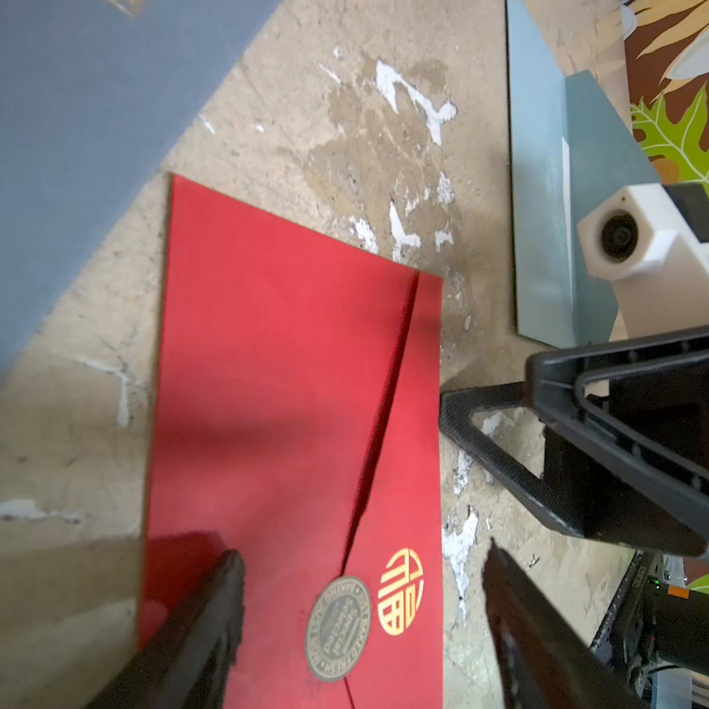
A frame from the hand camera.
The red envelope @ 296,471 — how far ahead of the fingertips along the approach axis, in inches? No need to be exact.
Along the gripper's pointing direction, the red envelope @ 296,471 lies ahead of the fingertips by 1 in.

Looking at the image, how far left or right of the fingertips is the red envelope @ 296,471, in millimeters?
The lateral move that lines the hand up with the red envelope @ 296,471 is 20 mm to the left.

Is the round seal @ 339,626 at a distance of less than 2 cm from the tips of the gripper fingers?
no

